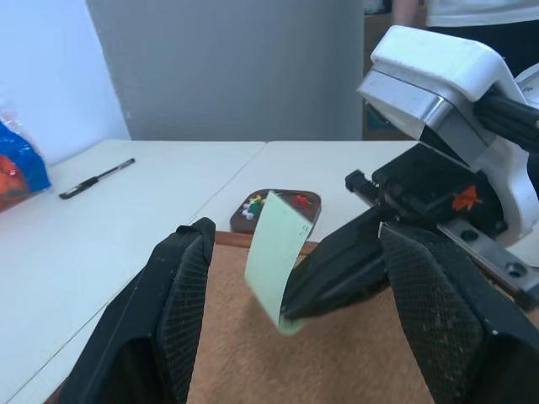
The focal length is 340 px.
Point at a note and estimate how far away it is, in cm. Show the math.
Position in the image: (274, 253)
Opposite edges: (272, 320), (283, 200)
Apparent span = sqrt((283 - 272)^2 + (320 - 200)^2) = 121 px
True span ≈ 5.5 cm
Depth = focal length * true span / apparent span = 340 * 5.5 / 121 = 15.5 cm
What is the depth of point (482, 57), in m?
0.09
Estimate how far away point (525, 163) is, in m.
0.12
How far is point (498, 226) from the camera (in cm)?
13.8
